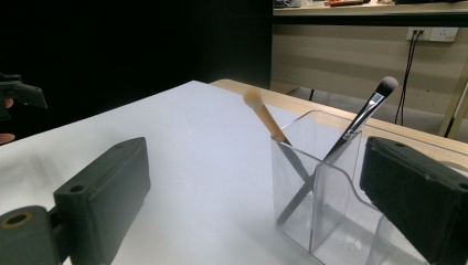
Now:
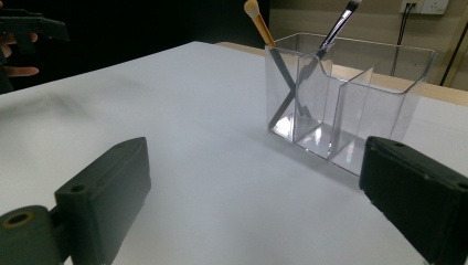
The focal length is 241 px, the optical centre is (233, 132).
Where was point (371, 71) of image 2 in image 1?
hidden
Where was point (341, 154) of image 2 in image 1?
out of view
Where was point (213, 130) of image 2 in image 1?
[209, 222]
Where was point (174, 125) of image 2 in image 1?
[163, 210]
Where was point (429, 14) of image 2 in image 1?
[438, 41]
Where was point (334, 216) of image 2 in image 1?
out of view
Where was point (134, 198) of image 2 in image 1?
on the gripper
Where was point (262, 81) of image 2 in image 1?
[267, 140]
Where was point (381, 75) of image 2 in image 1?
hidden
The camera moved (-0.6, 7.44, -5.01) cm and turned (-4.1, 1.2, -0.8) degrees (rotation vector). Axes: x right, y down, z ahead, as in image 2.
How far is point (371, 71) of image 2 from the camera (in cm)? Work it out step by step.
Same point in image 1: hidden, so can't triangulate
Estimated depth ≈ 21.5 cm
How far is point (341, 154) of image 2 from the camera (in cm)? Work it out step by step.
Same point in image 1: out of view, so can't triangulate
Estimated depth ≈ 21.5 cm
